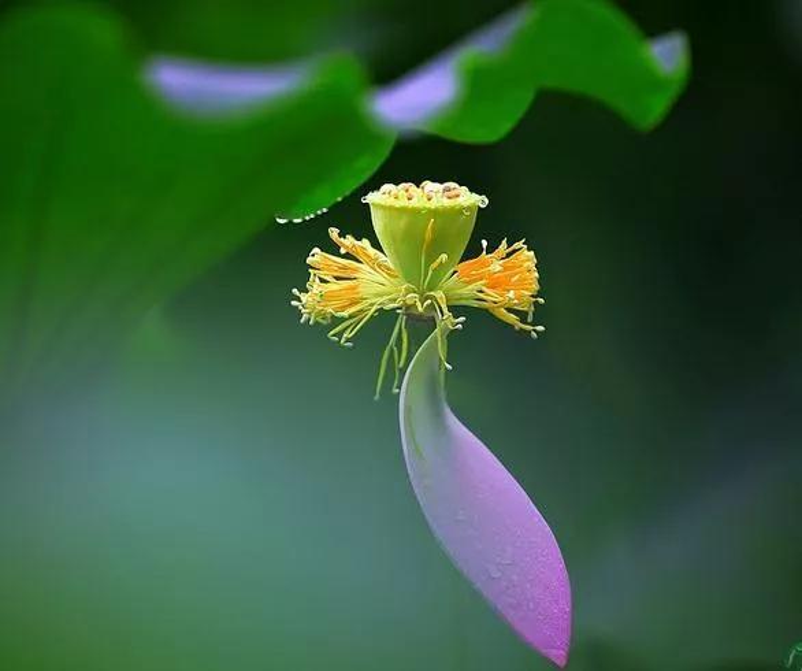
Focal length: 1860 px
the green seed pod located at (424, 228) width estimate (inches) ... 1.1
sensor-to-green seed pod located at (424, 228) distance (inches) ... 19.8
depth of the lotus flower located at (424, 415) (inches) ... 19.5
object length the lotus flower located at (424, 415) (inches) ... 5.3
